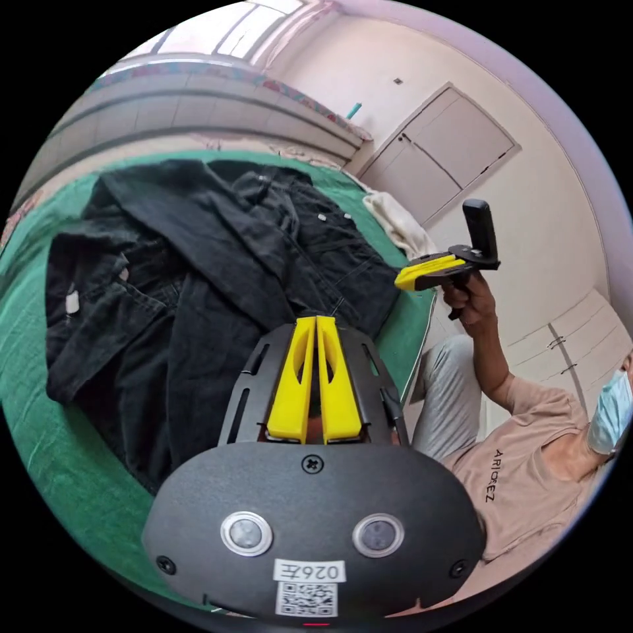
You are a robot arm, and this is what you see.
> Please tell me the depth of the spot at (x=213, y=441) as seen from the camera.
Roughly 4.9 in.
> Please tell me the depth of the spot at (x=342, y=217) as seen from the camera.
Roughly 17.3 in.
> Please tell me the depth of the spot at (x=463, y=297) as seen from the camera.
Roughly 8.6 in.
> Please tell me the depth of the spot at (x=278, y=377) as seen from the camera.
Roughly 3.2 in.
> Please tell me the depth of the spot at (x=225, y=438) as seen from the camera.
Roughly 2.3 in.
